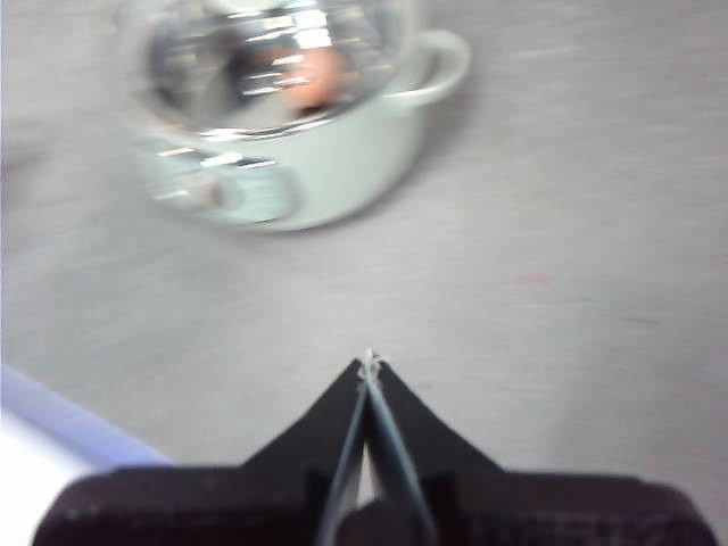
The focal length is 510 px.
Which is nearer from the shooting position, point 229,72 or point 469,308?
point 469,308

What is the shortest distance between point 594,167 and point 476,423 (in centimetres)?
26.3

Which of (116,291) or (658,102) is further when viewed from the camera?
(658,102)

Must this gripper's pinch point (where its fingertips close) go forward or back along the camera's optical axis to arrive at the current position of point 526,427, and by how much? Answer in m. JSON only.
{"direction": "forward", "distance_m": 0.243}

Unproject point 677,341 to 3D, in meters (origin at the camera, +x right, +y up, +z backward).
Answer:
(0.235, -0.054, -0.398)

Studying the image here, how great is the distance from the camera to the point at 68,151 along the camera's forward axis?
0.52 meters

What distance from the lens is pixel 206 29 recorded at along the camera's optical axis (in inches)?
17.58

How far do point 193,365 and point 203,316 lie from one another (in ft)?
0.14

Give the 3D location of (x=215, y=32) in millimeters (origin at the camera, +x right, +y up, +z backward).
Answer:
(-138, 209, -451)

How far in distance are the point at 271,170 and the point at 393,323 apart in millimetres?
156

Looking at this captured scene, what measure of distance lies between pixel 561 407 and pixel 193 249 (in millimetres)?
334

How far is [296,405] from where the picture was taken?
1.294ft

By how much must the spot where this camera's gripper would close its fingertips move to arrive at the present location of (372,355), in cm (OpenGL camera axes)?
(0.0, -3.9, -26.1)

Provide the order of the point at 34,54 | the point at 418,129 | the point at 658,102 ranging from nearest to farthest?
the point at 418,129, the point at 658,102, the point at 34,54

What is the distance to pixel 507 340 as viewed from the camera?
0.41m

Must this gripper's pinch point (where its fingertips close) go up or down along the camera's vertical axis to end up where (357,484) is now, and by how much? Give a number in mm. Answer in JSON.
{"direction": "down", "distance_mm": 22}

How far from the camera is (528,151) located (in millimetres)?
489

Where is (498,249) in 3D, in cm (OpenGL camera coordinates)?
(10.9, 1.9, -44.4)

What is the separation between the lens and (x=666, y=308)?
410 millimetres

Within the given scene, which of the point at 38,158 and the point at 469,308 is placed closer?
the point at 469,308

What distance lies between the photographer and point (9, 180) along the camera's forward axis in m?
0.51

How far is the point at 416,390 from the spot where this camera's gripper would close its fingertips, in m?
0.27

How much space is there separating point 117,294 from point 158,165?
0.406ft

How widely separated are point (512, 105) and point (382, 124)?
0.642 ft

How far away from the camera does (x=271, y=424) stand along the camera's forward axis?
0.39 metres

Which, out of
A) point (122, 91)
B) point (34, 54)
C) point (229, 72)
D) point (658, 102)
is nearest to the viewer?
point (122, 91)

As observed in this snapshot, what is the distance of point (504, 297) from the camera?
42.4cm
